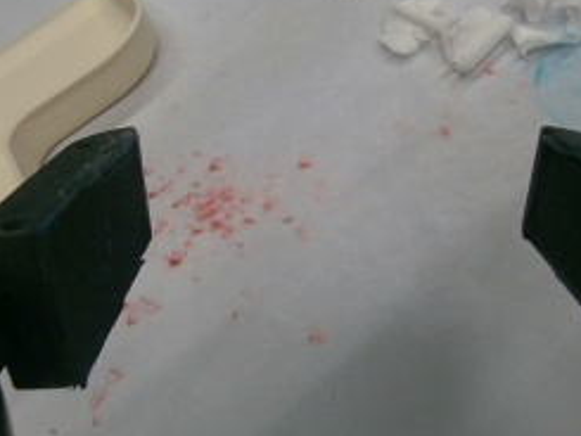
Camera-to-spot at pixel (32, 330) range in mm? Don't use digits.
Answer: Seventy-five millimetres
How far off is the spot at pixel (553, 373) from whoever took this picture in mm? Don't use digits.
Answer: One hundred fourteen millimetres
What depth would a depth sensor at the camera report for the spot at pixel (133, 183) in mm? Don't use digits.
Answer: One hundred millimetres
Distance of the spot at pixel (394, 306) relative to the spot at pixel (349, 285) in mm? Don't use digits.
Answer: Fourteen millimetres
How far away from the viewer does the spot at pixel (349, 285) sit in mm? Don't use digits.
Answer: One hundred forty millimetres
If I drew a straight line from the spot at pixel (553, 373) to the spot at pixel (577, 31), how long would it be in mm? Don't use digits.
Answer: One hundred fourteen millimetres
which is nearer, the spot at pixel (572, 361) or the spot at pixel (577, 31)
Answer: The spot at pixel (572, 361)
